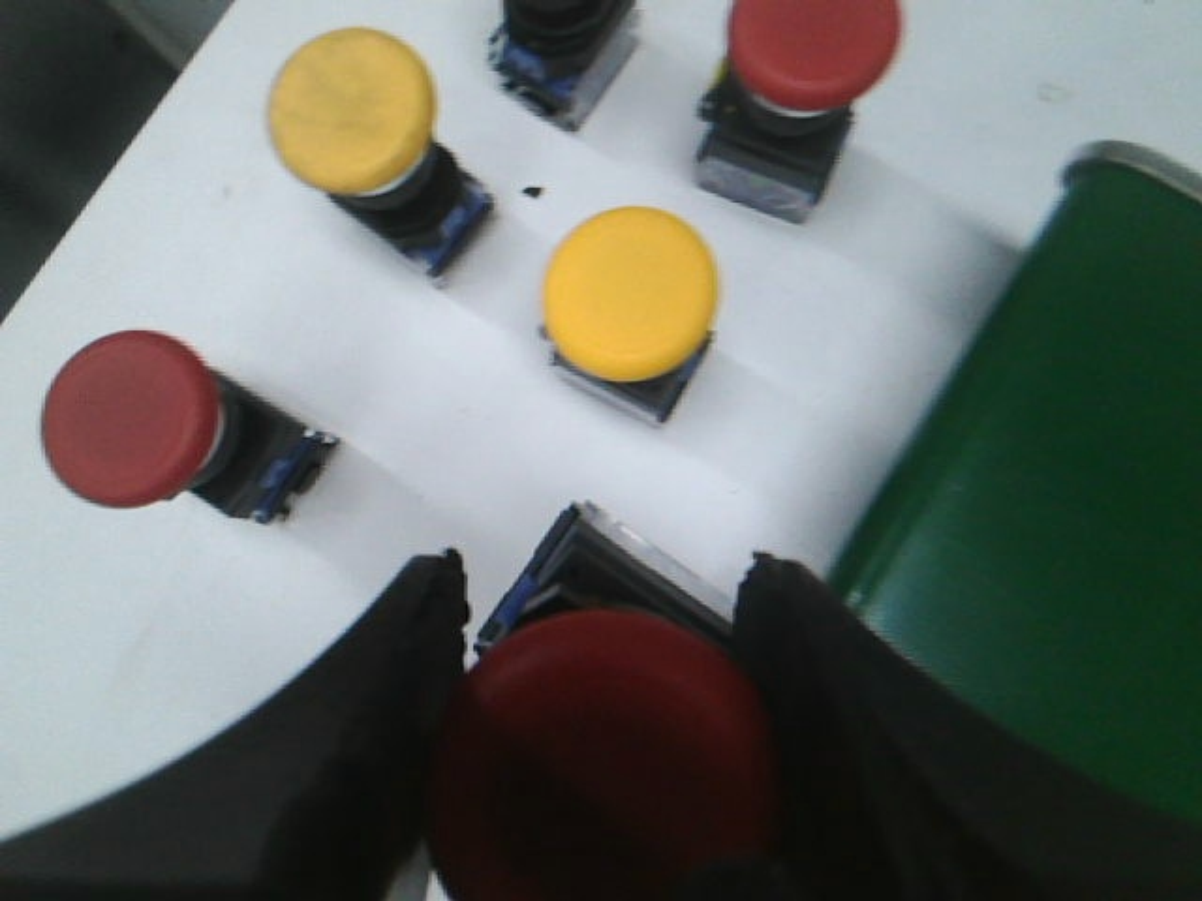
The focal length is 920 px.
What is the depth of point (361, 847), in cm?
7.9
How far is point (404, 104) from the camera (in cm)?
22.8
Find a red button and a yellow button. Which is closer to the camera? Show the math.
Red button: pixel (603, 753), depth ≈ 9.9 cm
Yellow button: pixel (630, 297), depth ≈ 21.5 cm
Compare the depths: 9.9 < 21.5
Closer to the camera: red button
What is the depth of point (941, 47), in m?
0.291
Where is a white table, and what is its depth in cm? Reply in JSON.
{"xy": [432, 413], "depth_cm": 27.5}
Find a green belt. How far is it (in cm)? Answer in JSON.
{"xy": [1054, 468], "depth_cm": 21.0}
